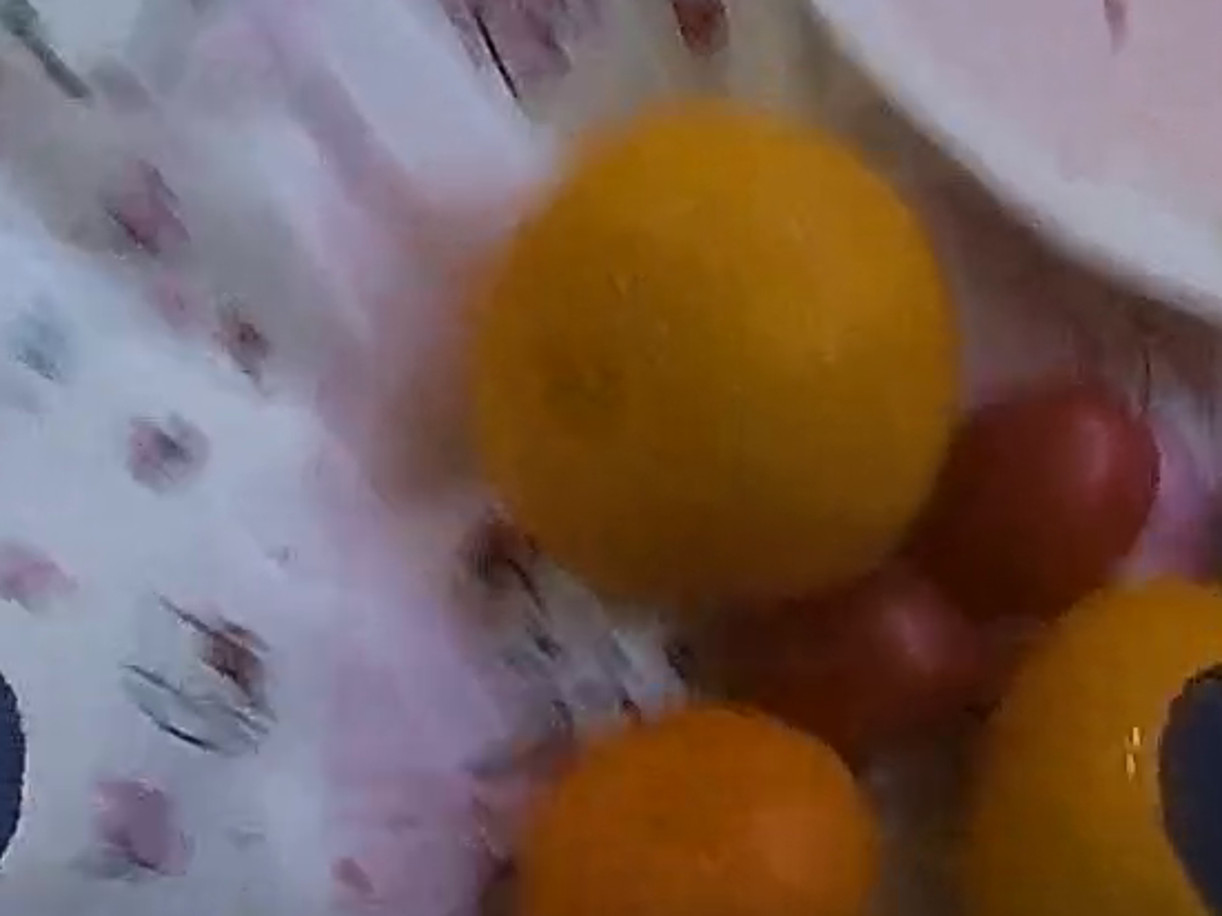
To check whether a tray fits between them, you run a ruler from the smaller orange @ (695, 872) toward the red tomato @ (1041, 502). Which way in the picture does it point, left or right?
right
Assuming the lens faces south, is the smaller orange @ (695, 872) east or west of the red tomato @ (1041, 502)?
east
